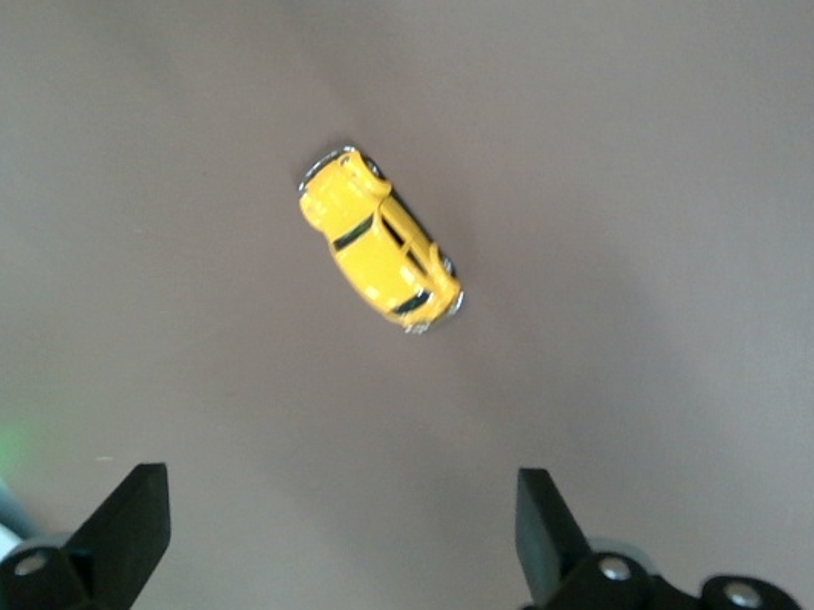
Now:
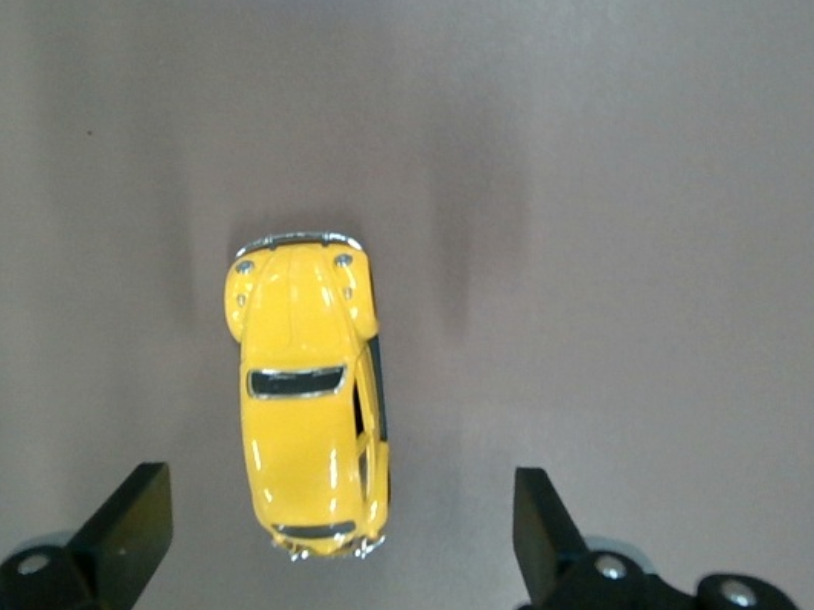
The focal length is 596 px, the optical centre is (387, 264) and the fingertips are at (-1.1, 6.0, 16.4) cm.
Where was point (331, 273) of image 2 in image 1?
[343, 171]
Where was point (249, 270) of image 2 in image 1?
[306, 193]
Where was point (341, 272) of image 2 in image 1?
[347, 168]
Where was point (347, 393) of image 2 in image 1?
[379, 226]
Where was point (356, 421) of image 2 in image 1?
[394, 238]
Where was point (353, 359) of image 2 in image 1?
[375, 208]
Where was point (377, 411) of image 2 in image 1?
[414, 226]
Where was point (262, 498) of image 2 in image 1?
[372, 294]
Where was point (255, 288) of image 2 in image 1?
[314, 200]
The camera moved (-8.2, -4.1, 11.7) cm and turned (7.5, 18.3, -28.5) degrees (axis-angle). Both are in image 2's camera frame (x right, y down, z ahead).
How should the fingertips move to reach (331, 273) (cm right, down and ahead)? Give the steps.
Same point in image 1: (343, 171)
Lens distortion: small
Corrected for the turn = (343, 171) rotated by (-7.5, -18.3, 28.5) degrees = (185, 185)
Parallax in x = 185 − 331 = -146 px
Pixels from centre = 185 − 387 = -202 px
Depth = (focal length × move right − pixels from centre × move ahead) ÷ parallax = (596 × (-8.2) − (-202) × 11.7) ÷ (-146) = (-4887.2 − (-2363.4)) ÷ (-146) = -2523.8 ÷ (-146) = 17.3 cm
Right of the camera = (x − centre x) × depth ÷ focal length = (331 − 387) × 17.3 ÷ 596 = -1.6 cm
Down from the camera = (y − centre y) × depth ÷ focal length = (273 − 264) × 17.3 ÷ 596 = 0.3 cm
Offset = (right, down, depth) − fingertips = (-1.6, 0.3, 17.3) − (-1.1, 6.0, 16.4) = (-0.5, -5.7, 0.9) cm
Between the fingers? no
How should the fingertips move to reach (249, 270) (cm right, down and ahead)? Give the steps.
Same point in image 1: (306, 193)
Lens distortion: small
Corrected for the turn = (306, 193) rotated by (-7.5, -18.3, 28.5) degrees = (136, 184)
Parallax in x = 136 − 249 = -113 px
Pixels from centre = 136 − 387 = -251 px
Depth = (focal length × move right − pixels from centre × move ahead) ÷ parallax = (596 × (-8.2) − (-251) × 11.7) ÷ (-113) = (-4887.2 − (-2936.7)) ÷ (-113) = -1950.5 ÷ (-113) = 17.3 cm
Right of the camera = (x − centre x) × depth ÷ focal length = (249 − 387) × 17.3 ÷ 596 = -4.0 cm
Down from the camera = (y − centre y) × depth ÷ focal length = (270 − 264) × 17.3 ÷ 596 = 0.2 cm
Offset = (right, down, depth) − fingertips = (-4.0, 0.2, 17.3) − (-1.1, 6.0, 16.4) = (-2.9, -5.8, 0.9) cm
Between the fingers? no
